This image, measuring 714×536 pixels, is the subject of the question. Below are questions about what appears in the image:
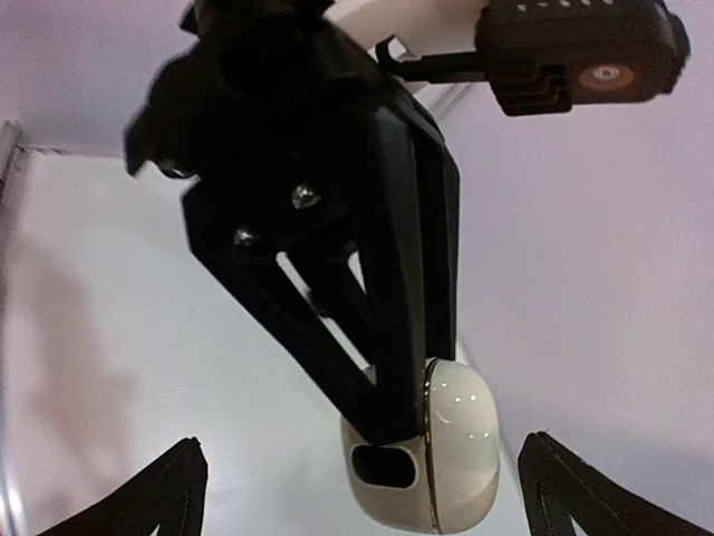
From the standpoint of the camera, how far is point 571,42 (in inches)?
2.70

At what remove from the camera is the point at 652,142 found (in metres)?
0.426

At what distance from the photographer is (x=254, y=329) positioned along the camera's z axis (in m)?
0.470

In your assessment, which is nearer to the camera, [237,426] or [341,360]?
[341,360]

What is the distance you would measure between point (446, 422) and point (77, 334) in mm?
411

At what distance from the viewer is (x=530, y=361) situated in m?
0.585

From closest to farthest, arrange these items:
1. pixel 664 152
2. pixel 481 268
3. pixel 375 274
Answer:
pixel 375 274 → pixel 664 152 → pixel 481 268

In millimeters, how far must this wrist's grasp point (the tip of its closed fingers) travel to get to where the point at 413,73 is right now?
114

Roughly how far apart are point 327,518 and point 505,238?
51.8cm

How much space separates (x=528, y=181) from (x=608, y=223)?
161 millimetres

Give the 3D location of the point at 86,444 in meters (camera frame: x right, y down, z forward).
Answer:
(-0.267, 0.175, 0.279)

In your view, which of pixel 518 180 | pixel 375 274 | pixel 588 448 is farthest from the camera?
pixel 518 180

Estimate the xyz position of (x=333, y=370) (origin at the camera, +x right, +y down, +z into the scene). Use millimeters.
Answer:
(-6, 25, 92)

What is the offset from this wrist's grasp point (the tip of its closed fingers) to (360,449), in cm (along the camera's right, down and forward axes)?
(-0.1, -0.5, -0.1)

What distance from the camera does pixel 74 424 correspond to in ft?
0.924

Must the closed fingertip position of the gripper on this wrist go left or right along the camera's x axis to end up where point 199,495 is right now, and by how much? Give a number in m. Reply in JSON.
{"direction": "left", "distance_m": 0.047}

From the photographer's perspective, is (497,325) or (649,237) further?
(497,325)

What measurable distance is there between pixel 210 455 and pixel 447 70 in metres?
0.404

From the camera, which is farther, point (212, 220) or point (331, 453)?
point (331, 453)

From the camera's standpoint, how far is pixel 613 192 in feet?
1.577

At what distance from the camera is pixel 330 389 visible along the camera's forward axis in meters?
0.092

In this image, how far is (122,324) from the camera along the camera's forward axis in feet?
1.214

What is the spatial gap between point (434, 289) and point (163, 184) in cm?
52.0

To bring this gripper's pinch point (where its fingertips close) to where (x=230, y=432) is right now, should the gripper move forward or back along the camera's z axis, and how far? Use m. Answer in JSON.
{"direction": "forward", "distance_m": 0.285}

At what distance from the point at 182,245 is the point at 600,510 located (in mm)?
513

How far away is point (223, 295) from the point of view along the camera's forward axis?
18.54 inches

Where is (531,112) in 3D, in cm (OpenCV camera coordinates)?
(5.3, -4.7, 10.2)
